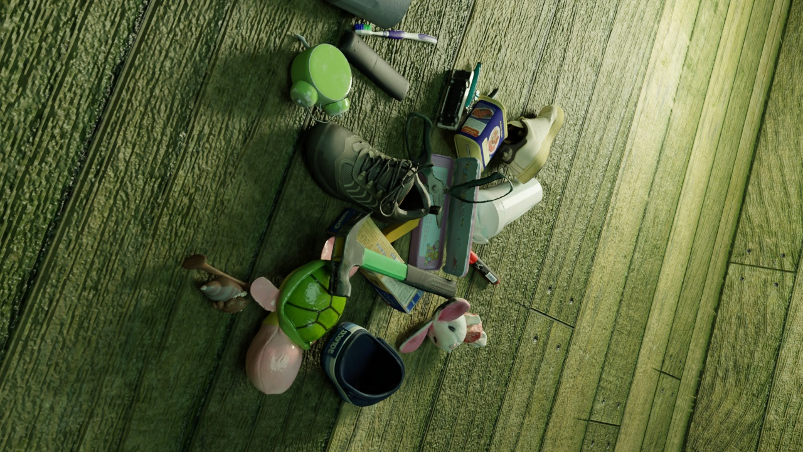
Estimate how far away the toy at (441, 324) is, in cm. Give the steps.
Opposite edges: (398, 349), (487, 335)
Real size across the view ≈ 16.8 cm
Size in the image = √((487 - 398)² + (349 - 335)²) = 90 px
Focal length ≈ 580 px
Distance from the camera = focal length · real size / size in the image = 580 · 16.8 / 90 = 108.3 cm
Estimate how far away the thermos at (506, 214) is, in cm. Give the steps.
Opposite edges: (472, 239), (541, 185)
Real size across the view ≈ 17.2 cm
Size in the image = √((541 - 472)² + (239 - 185)²) = 88 px
Distance from the camera = focal length · real size / size in the image = 580 · 17.2 / 88 = 113.4 cm
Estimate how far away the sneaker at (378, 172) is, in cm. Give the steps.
Opposite edges: (302, 143), (438, 208)
Real size across the view ≈ 22.3 cm
Size in the image = √((438 - 302)² + (208 - 143)²) = 151 px
Distance from the camera = focal length · real size / size in the image = 580 · 22.3 / 151 = 85.7 cm
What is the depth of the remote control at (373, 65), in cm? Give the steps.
Opposite edges: (341, 37), (405, 96)
Real size across the view ≈ 13.7 cm
Size in the image = √((405 - 341)² + (96 - 37)²) = 87 px
Distance from the camera = focal length · real size / size in the image = 580 · 13.7 / 87 = 91.3 cm
